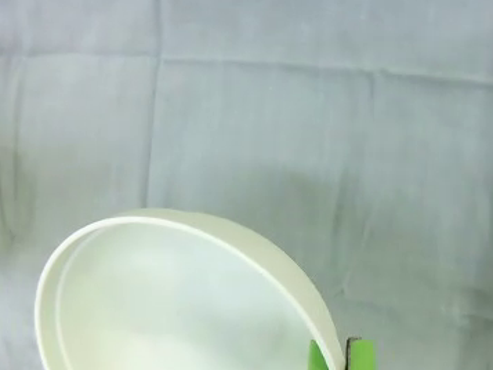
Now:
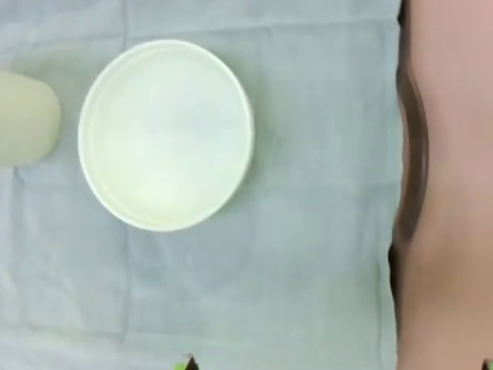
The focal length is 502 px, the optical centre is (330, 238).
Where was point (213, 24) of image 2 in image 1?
[288, 54]
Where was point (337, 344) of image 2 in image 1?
out of view
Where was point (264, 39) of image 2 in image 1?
[363, 88]
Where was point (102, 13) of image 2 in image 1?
[127, 16]
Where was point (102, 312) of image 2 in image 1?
out of view
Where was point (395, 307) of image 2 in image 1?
out of view
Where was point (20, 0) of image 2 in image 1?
out of view
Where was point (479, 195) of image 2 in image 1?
out of view
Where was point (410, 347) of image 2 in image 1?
out of view
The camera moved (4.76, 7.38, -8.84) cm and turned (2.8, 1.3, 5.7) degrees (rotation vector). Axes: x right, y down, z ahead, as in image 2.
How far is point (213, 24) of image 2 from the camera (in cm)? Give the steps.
Same point in image 1: (288, 54)
Lens distortion: too large to triangulate
Depth ~ 31.6 cm
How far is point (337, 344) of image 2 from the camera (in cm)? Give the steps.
Same point in image 1: out of view, so can't triangulate
Depth ~ 33.2 cm
